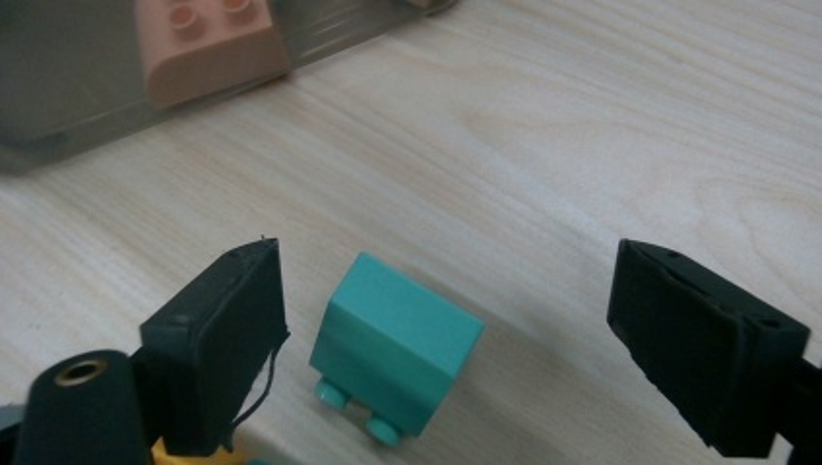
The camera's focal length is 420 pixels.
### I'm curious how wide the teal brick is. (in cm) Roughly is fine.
3

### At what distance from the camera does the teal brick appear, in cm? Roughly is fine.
9

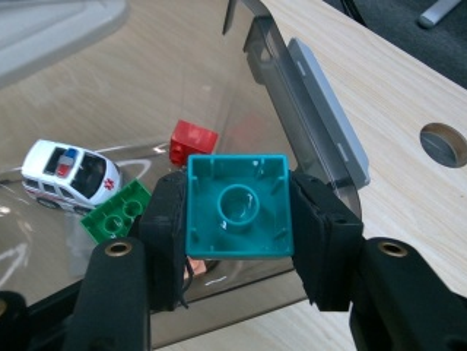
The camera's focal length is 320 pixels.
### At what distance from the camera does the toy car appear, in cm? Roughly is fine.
21

